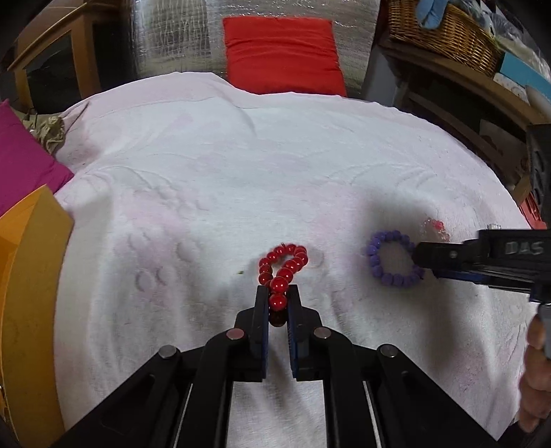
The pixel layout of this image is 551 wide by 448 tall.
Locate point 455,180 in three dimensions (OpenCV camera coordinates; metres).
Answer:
(0.300, -0.078, 0.267)

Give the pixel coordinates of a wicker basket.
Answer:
(444, 25)

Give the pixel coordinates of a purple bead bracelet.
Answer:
(392, 258)

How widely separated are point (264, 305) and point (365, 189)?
6.99 inches

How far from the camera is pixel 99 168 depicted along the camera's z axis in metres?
0.255

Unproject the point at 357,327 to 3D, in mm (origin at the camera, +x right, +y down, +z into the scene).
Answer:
(57, 70, 129)

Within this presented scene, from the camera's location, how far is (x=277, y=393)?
10.0 centimetres

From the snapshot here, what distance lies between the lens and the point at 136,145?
30.8 cm

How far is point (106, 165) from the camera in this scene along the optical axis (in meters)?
0.255

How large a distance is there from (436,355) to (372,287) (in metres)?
0.081

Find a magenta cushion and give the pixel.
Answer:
(15, 162)

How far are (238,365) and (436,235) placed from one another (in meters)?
0.222

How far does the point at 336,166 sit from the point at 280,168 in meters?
0.068

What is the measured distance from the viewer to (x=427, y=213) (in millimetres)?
201

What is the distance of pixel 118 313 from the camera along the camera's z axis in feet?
0.394

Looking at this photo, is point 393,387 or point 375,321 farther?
point 375,321

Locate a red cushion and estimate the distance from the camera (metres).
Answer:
[281, 56], 0.549 metres

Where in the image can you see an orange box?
(22, 294)

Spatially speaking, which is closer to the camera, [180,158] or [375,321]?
[375,321]

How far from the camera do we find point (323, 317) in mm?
135

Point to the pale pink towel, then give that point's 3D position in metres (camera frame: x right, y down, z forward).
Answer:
[238,162], at (-0.043, -0.071, 0.243)

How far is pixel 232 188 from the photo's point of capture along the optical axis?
21.2cm

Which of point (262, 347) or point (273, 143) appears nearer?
point (262, 347)
